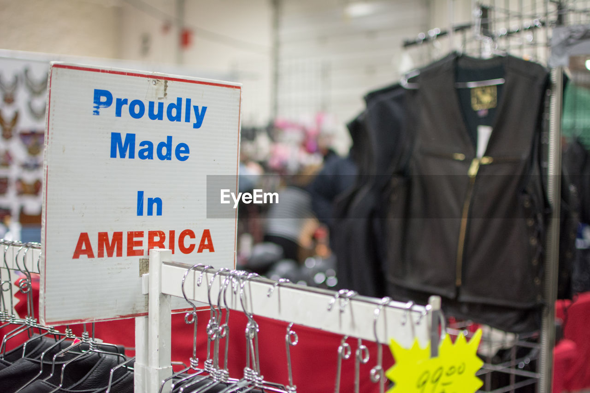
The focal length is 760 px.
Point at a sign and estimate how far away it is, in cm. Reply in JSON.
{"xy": [130, 184], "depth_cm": 129.9}
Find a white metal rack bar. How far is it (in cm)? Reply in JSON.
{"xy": [272, 308], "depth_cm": 117.6}
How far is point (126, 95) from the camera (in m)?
1.284
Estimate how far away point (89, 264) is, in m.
1.271
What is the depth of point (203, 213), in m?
1.378
